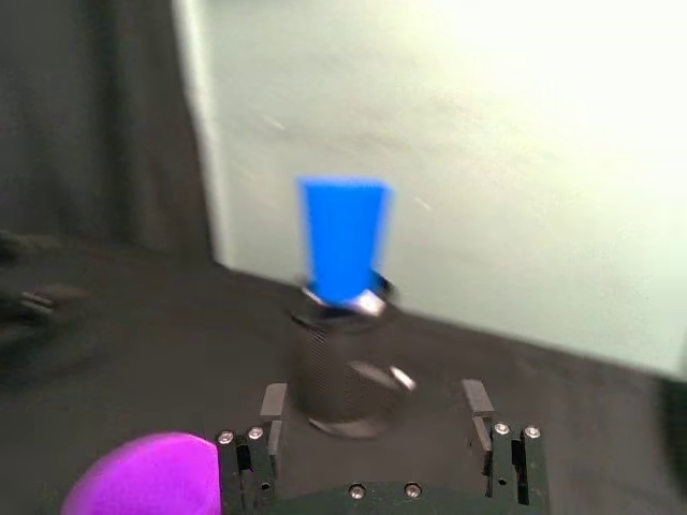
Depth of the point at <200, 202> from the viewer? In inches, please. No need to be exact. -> 37 in.
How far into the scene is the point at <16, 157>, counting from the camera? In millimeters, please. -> 705 mm.
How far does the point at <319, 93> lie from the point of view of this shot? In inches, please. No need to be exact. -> 31 in.
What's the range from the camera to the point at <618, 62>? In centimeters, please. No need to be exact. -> 54 cm.
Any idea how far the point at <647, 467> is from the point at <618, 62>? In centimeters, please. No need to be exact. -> 50 cm.
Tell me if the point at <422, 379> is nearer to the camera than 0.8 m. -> Yes.
